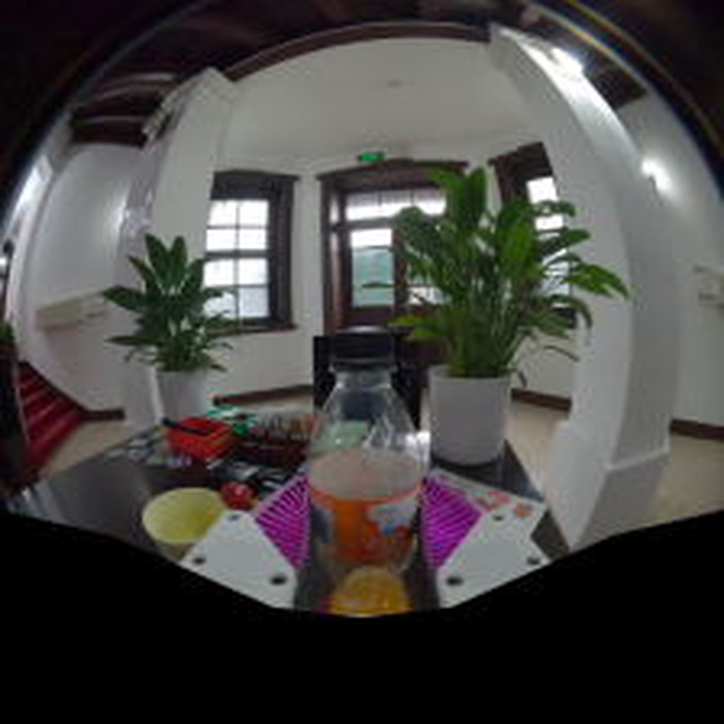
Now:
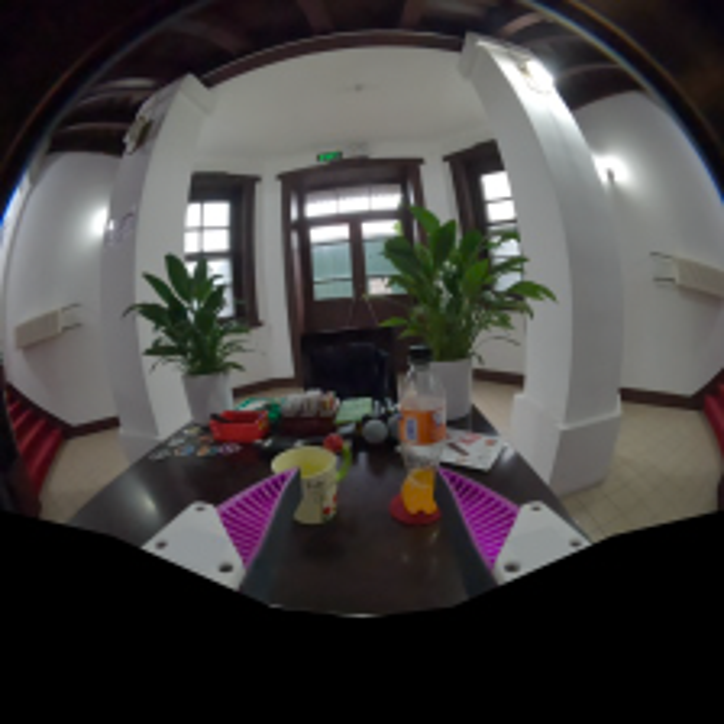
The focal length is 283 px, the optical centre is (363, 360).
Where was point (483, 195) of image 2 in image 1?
[529, 201]
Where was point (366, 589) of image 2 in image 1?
out of view
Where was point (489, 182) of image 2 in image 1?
[536, 188]
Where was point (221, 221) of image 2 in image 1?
[258, 220]
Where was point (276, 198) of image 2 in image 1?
[315, 199]
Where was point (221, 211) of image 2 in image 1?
[259, 210]
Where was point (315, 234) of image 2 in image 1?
[356, 237]
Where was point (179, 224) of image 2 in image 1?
[202, 218]
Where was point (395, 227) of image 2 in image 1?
hidden
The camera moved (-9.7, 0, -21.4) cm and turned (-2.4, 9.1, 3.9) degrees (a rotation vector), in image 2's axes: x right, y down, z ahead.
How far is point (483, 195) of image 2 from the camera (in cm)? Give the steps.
In image 1: (529, 201)
Lens distortion: too large to triangulate
Estimated depth ≈ 292.2 cm
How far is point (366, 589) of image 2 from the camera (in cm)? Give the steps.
In image 1: out of view, so can't triangulate
Estimated depth ≈ 24.2 cm
